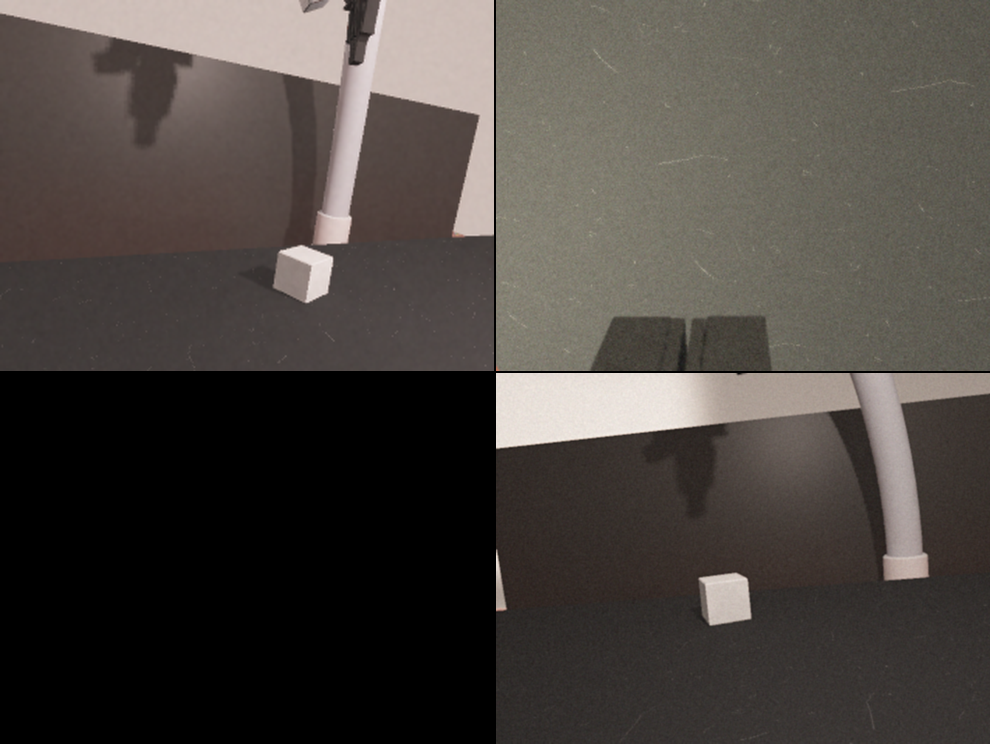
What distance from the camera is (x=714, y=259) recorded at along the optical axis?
0.486 metres

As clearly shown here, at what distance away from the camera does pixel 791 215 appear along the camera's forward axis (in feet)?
1.507

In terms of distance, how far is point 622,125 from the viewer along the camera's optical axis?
0.449 metres

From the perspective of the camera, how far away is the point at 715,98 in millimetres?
429

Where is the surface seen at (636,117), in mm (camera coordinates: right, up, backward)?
(-72, 46, -445)

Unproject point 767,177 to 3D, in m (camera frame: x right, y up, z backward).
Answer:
(0.017, 0.005, -0.449)

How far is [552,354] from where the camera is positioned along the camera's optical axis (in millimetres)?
553

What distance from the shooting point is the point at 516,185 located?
48.4cm

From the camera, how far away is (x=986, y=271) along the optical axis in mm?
454

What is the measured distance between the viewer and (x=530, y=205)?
0.490 metres

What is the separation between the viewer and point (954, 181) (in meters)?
0.428

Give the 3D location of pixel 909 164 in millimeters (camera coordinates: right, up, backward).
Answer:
(112, 15, -428)
